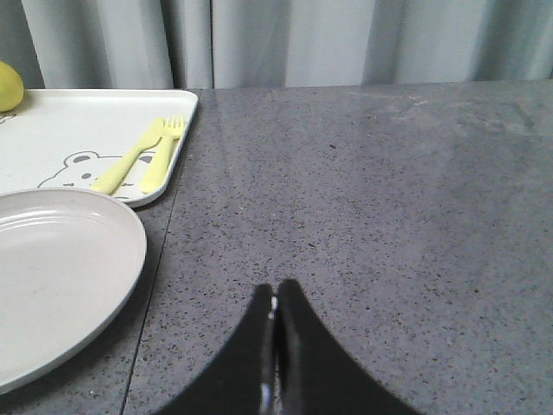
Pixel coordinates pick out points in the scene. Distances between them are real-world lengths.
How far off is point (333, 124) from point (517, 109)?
0.840ft

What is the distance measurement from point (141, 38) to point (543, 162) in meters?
0.530

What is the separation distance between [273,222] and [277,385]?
18.3 centimetres

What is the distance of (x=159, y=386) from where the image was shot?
0.838ft

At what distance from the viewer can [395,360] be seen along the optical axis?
10.54 inches

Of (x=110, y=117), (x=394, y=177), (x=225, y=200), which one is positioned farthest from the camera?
(x=110, y=117)

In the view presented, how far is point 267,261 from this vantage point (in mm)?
341

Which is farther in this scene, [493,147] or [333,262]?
[493,147]

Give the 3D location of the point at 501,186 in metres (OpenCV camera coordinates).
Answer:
(0.228, -0.011, 0.429)

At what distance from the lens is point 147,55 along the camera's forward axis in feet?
2.018

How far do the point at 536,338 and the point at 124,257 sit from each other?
0.969 feet

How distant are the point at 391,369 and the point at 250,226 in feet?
0.549

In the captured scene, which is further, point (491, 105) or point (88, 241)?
point (491, 105)

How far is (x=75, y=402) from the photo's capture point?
24.8 centimetres

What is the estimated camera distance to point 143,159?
0.466 m

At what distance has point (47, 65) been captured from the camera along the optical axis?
0.622 meters

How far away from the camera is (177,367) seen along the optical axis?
26.6 cm

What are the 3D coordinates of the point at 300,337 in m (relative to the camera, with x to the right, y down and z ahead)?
(0.005, 0.027, 0.084)

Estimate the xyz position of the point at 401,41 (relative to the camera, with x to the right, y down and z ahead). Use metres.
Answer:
(0.195, -0.239, 0.654)

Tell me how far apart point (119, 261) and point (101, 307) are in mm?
42

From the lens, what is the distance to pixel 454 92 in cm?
62.8

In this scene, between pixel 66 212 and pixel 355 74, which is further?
pixel 355 74

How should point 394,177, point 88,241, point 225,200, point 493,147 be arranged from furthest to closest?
1. point 493,147
2. point 394,177
3. point 225,200
4. point 88,241
